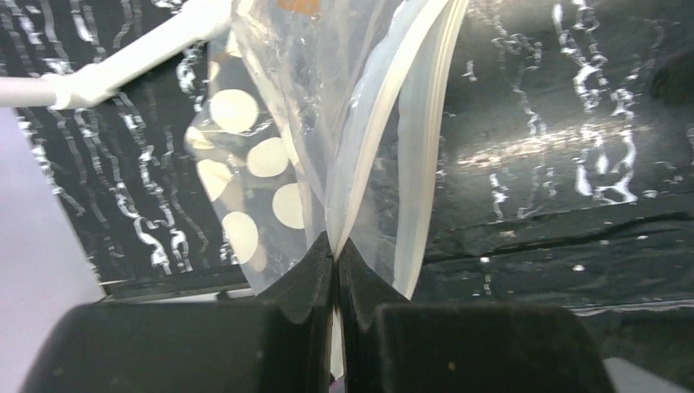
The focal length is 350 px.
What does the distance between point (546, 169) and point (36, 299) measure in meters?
0.590

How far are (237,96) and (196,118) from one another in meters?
0.058

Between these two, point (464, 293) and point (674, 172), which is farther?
point (464, 293)

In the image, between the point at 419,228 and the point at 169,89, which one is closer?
the point at 419,228

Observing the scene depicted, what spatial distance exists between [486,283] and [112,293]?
1.572 feet

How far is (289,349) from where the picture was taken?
45mm

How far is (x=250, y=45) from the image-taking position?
30.9 centimetres

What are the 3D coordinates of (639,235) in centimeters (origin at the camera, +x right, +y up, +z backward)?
(24.6, -2.9, -28.7)

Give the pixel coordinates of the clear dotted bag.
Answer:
(245,164)

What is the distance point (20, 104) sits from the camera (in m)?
0.309

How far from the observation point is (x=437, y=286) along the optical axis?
350 mm

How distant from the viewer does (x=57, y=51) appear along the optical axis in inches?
14.88

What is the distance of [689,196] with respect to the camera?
269 millimetres

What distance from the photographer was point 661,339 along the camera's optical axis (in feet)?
0.991

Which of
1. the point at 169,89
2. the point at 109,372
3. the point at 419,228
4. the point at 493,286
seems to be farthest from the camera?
the point at 169,89

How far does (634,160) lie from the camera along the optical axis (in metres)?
0.270

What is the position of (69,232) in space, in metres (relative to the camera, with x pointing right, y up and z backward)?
(-0.359, -0.043, -0.464)

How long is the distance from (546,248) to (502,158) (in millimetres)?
92
